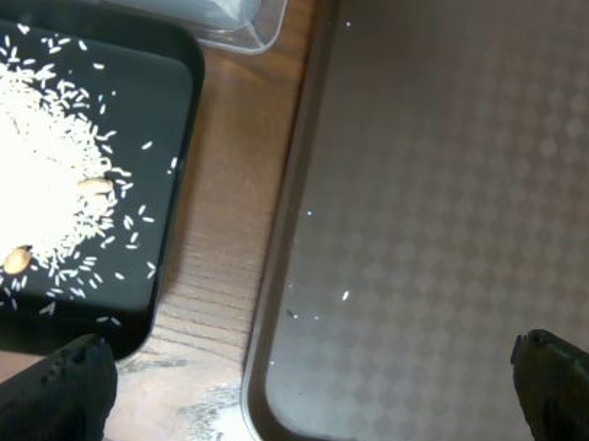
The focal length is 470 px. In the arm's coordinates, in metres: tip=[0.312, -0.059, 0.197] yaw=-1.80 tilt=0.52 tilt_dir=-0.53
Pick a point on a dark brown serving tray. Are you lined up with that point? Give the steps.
Dark brown serving tray: pixel (441, 248)
Where the gripper would land: (255, 257)
Gap right in the picture ≈ 0.124 m
Gap up in the picture ≈ 0.005 m
Picture right, in the arm's axes = (cos(yaw), sin(yaw)) = (cos(-1.80), sin(-1.80)) = (-0.227, -0.974)
Picture up, in the arm's axes = (-sin(yaw), cos(yaw)) = (0.974, -0.227)
Move = gap right × picture right + gap up × picture up = 0.124 × (-0.227, -0.974) + 0.005 × (0.974, -0.227) = (-0.023, -0.122) m
Target = tip + move = (0.312, -0.059) + (-0.023, -0.122) = (0.289, -0.181) m
Length of the move = √((-0.023)² + (-0.122)²) = 0.124 m
Lined up (within 0.02 m)? 0.124 ≥ 0.02, so no
